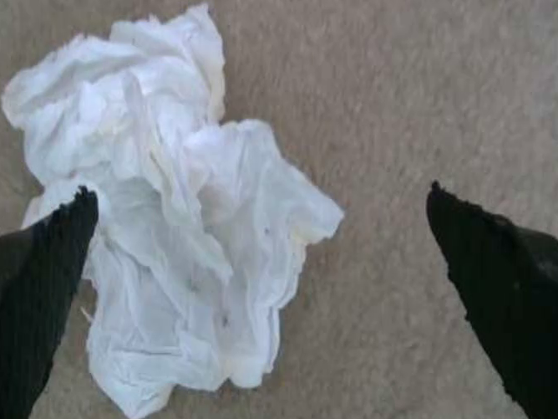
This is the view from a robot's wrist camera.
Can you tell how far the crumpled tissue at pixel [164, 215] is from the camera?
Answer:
~5.1 in
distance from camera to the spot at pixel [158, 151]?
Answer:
~5.1 in
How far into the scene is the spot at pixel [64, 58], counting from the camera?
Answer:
~5.3 in
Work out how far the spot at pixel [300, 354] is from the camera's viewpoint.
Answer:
~5.6 in
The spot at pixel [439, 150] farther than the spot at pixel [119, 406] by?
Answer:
~1.0 in
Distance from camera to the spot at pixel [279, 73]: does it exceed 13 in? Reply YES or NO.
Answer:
NO
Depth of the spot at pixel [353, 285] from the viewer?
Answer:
~5.8 in
